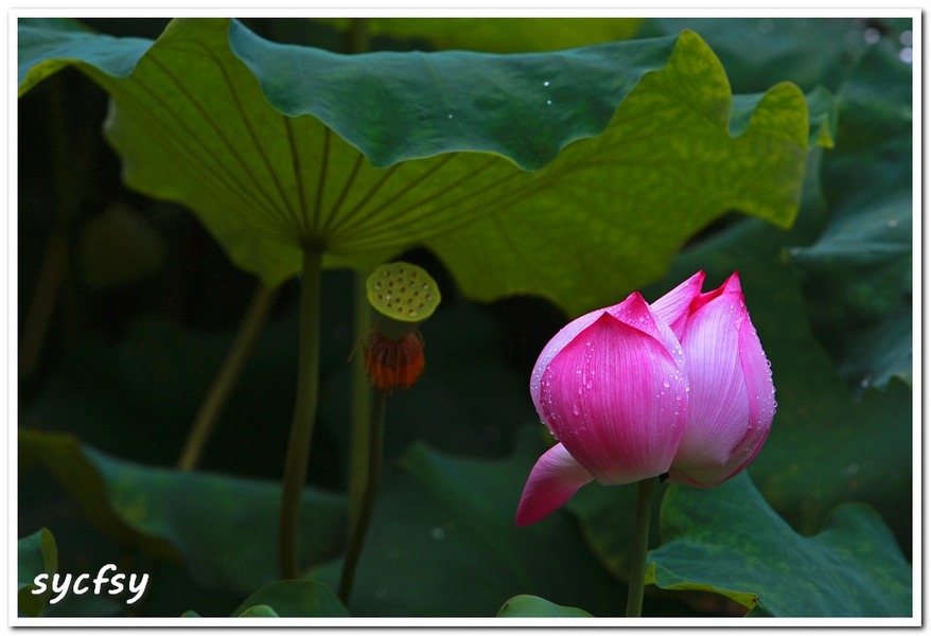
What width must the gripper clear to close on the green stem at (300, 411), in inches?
approx. 0.5 inches
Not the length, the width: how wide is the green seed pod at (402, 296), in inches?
approx. 1.7 inches
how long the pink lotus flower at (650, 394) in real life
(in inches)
approx. 5.7 inches
